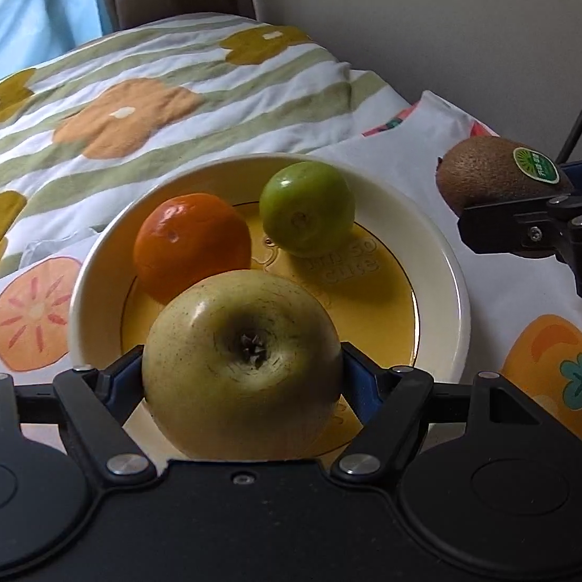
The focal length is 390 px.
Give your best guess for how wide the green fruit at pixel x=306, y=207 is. 2.1 inches
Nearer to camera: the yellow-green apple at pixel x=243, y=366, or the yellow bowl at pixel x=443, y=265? The yellow-green apple
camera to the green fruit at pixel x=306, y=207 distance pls 7.9 inches
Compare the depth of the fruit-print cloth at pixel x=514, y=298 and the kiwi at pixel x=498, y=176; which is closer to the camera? The kiwi
